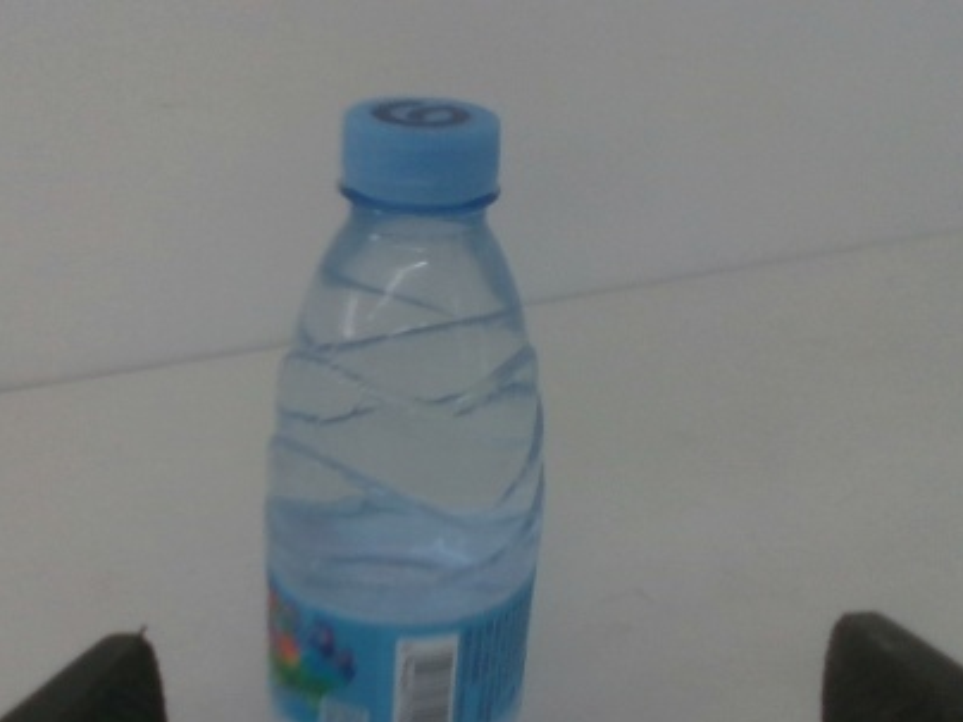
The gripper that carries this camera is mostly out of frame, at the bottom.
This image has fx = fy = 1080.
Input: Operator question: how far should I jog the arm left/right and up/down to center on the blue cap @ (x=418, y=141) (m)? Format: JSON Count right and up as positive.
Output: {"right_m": -0.011, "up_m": 0.046}
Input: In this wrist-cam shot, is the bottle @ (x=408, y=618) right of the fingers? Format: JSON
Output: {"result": false}
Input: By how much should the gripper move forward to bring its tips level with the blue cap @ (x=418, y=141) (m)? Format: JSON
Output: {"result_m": 0.107}
